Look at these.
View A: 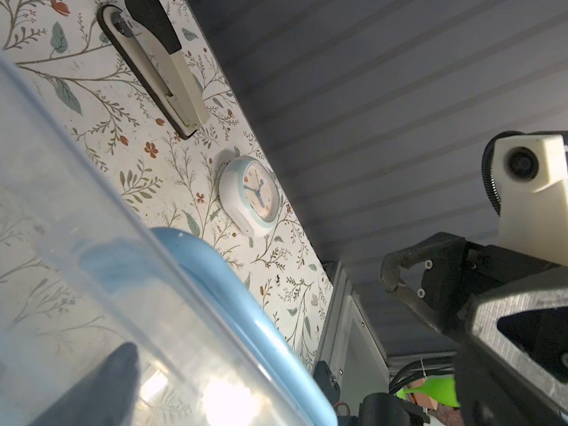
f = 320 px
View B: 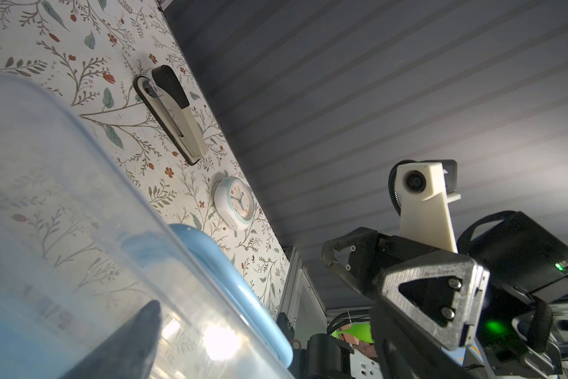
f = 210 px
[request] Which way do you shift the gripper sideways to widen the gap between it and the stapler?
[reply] right
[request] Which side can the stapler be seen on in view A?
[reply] left
